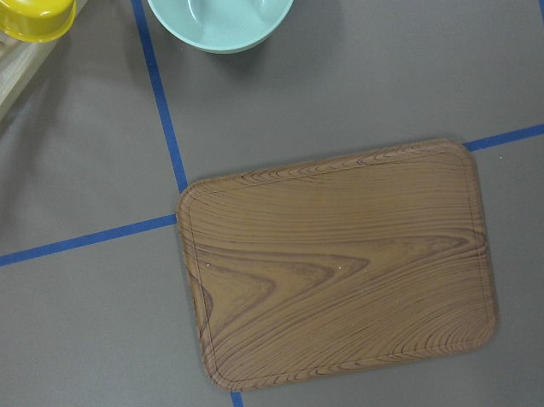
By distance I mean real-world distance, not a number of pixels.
pixel (353, 357)–pixel (323, 149) distance: 211 mm
pixel (77, 274) → pixel (281, 66) length: 294 mm
range to pixel (281, 66): 401 mm
